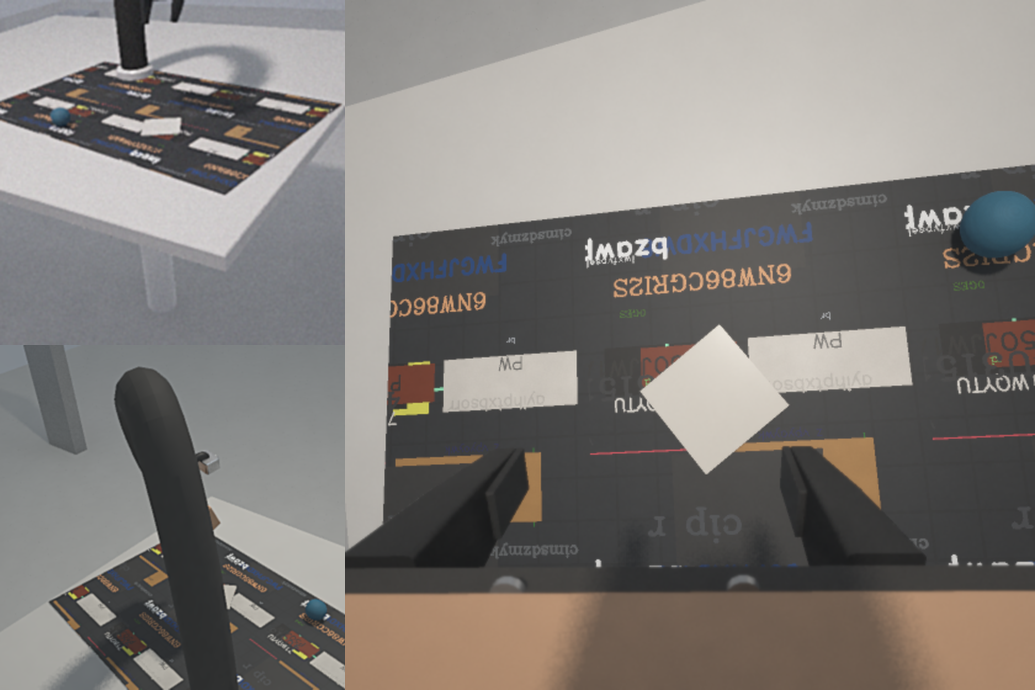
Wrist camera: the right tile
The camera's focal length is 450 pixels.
The horizontal offset in the image from the tool tip to the ball at column 998, row 225 is 19 cm right.
Straight-line range from the fingertips to the tile at column 713, row 399: 19 cm.
The estimated depth of the ball at column 998, row 225 from the camera is 26 cm.
